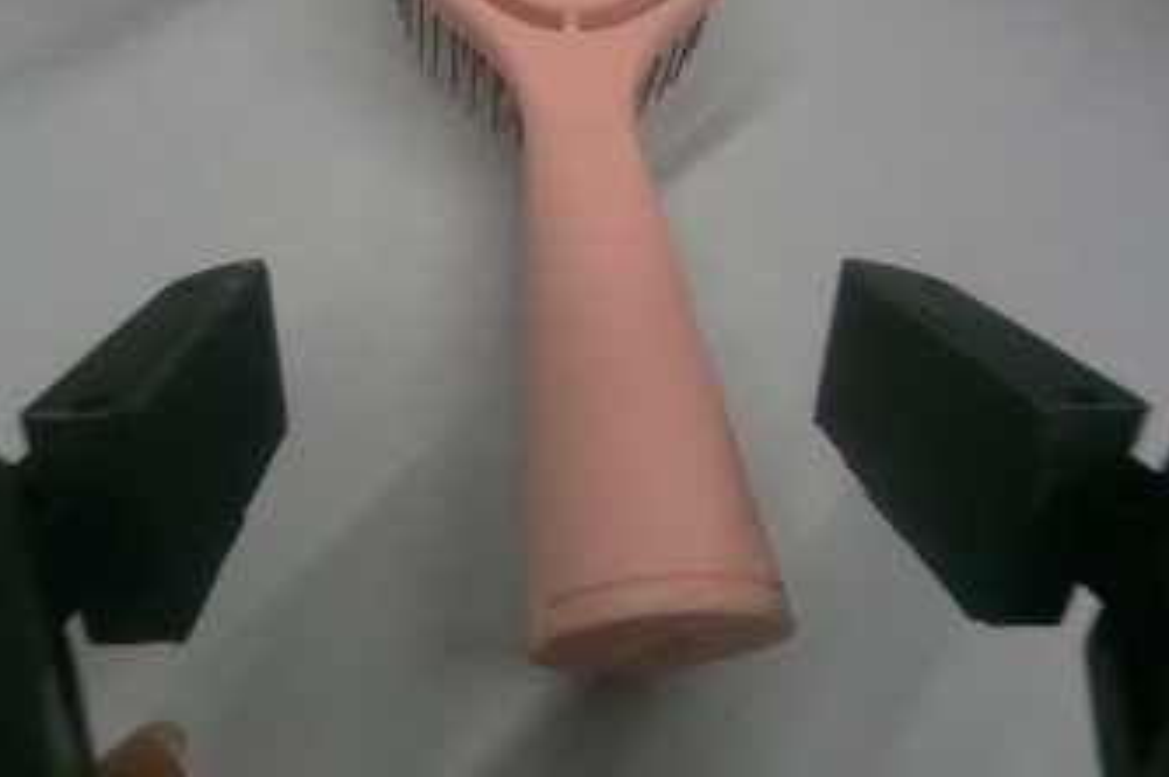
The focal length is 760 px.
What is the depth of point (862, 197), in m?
0.157
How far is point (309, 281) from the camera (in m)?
0.137
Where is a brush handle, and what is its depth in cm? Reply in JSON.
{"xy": [656, 586], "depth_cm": 7.7}
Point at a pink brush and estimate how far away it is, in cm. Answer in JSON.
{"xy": [572, 12], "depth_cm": 12.9}
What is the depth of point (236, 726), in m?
0.100
